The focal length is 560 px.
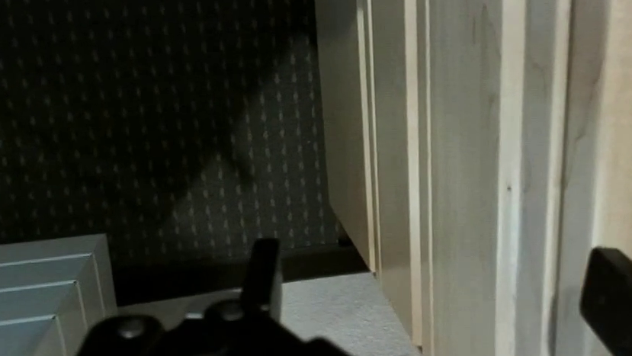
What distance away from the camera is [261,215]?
894mm

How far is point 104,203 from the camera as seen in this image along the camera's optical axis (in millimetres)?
863

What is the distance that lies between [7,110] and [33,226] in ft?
0.570

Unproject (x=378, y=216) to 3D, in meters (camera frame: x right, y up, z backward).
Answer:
(0.057, -0.035, -0.503)

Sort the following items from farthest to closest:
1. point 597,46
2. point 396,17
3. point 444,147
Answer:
point 396,17, point 444,147, point 597,46

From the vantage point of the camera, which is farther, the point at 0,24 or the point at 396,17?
the point at 0,24

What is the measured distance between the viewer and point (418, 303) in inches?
16.13

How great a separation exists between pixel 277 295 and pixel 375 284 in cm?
69.5

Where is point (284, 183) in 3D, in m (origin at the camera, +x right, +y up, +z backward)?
(-0.049, -0.009, -0.884)

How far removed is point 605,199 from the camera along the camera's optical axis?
183 millimetres

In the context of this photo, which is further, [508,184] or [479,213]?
[479,213]

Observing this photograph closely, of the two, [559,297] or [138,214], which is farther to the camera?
[138,214]

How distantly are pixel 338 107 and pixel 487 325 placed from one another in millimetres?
408

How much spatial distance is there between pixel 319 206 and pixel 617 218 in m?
0.723

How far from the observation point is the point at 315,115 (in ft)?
2.820

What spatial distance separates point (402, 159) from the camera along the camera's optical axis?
411mm

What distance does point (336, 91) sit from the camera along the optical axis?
655mm

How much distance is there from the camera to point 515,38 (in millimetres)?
232

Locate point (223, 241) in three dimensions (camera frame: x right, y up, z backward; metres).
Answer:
(-0.147, -0.102, -0.899)

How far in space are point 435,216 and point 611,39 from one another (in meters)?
0.190

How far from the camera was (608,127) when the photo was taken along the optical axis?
7.01 inches

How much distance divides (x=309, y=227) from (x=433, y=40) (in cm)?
61.3

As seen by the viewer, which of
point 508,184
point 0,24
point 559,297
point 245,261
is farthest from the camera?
point 245,261
